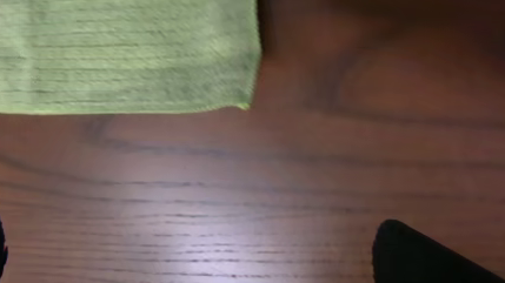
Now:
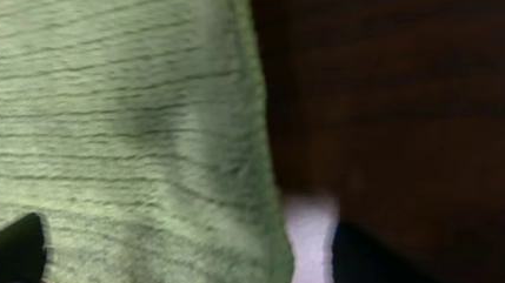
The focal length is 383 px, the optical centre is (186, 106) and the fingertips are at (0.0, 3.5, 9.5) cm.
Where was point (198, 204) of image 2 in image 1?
[212, 51]
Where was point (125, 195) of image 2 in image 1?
[165, 52]
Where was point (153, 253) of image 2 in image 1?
[180, 78]
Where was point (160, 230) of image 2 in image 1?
[185, 68]
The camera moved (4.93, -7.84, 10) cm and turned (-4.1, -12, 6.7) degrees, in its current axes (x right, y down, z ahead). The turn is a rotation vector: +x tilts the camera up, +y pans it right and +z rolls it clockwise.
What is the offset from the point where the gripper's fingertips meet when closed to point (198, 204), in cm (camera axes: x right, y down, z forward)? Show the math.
Match in image 1: (212, 51)
Lens distortion: small
Corrected for the turn = (212, 51) rotated by (4.1, 12, -6.7) degrees = (287, 13)
Disparity in y = 13 - 204 = -191 px
Pixels from centre = 13 - 106 = -93 px
Depth = (focal length × move down - pixels from centre × move ahead) / disparity = (383 × (-7.84) - (-93) × 10) / (-191) = (-3002.72 - (-930)) / (-191) = -2072.72 / (-191) = 10.9 cm
Right of the camera = (x - centre x) × depth / focal length = (198 - 186) × 10.9 / 383 = 0.3 cm
Down from the camera = (y - centre y) × depth / focal length = (204 - 106) × 10.9 / 383 = 2.8 cm
From the fingertips = (right, down, depth) - fingertips = (0.3, 2.8, 10.9) - (0.0, 3.5, 9.5) = (0.3, -0.7, 1.4) cm
If I closed now, would that point be between the fingertips? maybe
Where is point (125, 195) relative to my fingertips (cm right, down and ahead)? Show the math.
Match in image 1: (165, 52)
Lens distortion: small
Corrected for the turn = (165, 52) rotated by (4.1, 12, -6.7) degrees = (238, 21)
Disparity in y = 21 - 195 = -174 px
Pixels from centre = 21 - 106 = -85 px
Depth = (focal length × move down - pixels from centre × move ahead) / disparity = (383 × (-7.84) - (-85) × 10) / (-174) = (-3002.72 - (-850)) / (-174) = -2152.72 / (-174) = 12.4 cm
Right of the camera = (x - centre x) × depth / focal length = (125 - 186) × 12.4 / 383 = -2.0 cm
Down from the camera = (y - centre y) × depth / focal length = (195 - 106) × 12.4 / 383 = 2.9 cm
From the fingertips = (right, down, depth) - fingertips = (-2.0, 2.9, 12.4) - (0.0, 3.5, 9.5) = (-2.0, -0.6, 2.9) cm
If I closed now, would that point be between the fingertips? no
